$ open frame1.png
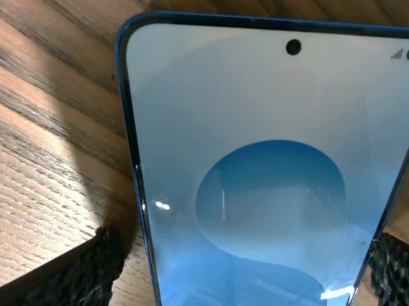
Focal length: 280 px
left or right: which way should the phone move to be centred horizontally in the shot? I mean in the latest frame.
left
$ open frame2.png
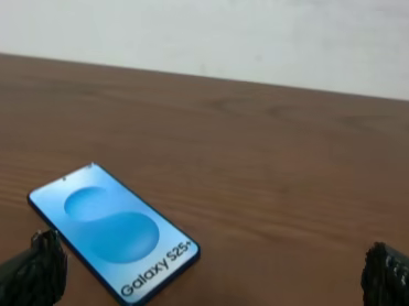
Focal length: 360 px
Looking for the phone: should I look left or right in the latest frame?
left
